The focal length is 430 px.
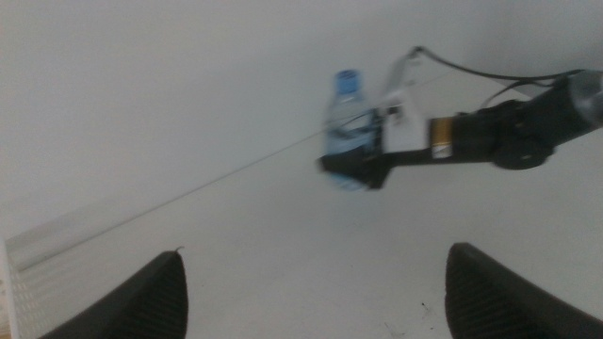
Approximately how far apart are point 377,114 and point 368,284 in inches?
8.16

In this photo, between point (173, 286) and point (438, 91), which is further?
point (438, 91)

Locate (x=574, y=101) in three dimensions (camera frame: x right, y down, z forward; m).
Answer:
(0.245, -0.061, 0.384)

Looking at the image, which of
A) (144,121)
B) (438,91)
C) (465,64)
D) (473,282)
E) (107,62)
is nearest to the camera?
(473,282)

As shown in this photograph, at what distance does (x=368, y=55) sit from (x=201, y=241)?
16.83 inches

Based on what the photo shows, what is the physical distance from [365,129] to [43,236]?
1.509 feet

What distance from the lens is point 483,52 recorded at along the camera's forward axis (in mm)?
938

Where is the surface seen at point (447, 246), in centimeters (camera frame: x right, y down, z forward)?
(18.9, 10.0, 55.4)

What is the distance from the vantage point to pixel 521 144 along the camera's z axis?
0.437 meters

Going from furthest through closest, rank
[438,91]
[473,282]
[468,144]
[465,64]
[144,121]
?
1. [465,64]
2. [438,91]
3. [144,121]
4. [468,144]
5. [473,282]

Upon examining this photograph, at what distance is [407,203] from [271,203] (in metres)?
0.202

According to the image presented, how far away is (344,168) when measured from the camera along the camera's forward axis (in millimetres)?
520

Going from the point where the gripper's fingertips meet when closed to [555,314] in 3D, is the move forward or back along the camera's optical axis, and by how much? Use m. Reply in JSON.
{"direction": "back", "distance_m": 0.040}

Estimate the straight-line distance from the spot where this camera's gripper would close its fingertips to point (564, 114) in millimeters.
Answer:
373

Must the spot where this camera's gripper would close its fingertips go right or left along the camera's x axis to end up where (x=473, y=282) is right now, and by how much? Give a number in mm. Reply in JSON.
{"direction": "right", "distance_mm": 37}

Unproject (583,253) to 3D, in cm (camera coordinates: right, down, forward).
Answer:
(34.4, 10.3, 52.1)

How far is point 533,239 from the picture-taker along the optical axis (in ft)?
1.786

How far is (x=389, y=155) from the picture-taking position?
0.501 metres

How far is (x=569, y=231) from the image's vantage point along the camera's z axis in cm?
54.8

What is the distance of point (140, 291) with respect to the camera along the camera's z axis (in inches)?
3.65

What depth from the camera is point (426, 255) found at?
547mm

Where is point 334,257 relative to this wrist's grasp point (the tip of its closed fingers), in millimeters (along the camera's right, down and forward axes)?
(39, 85, 442)

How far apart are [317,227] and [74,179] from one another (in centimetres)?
33.4

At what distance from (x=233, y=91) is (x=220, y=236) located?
0.706ft

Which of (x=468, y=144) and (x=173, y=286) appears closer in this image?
(x=173, y=286)

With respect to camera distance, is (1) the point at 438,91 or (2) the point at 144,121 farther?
(1) the point at 438,91

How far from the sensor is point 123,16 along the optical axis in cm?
50.1
